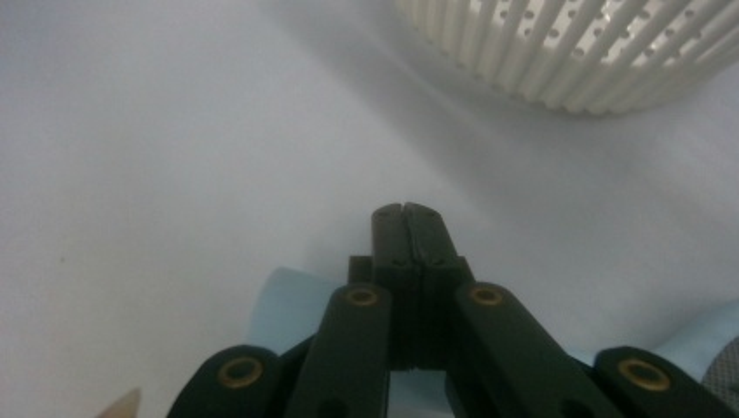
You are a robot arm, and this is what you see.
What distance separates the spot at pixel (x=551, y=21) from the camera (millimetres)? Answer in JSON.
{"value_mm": 97}
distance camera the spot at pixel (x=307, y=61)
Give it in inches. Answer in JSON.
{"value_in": 6.0}
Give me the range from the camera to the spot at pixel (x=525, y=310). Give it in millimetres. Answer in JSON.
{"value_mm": 67}
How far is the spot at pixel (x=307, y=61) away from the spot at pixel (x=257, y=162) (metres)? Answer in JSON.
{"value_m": 0.047}
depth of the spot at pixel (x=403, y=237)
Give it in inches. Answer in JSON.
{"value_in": 3.4}
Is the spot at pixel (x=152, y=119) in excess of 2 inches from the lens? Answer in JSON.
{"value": true}
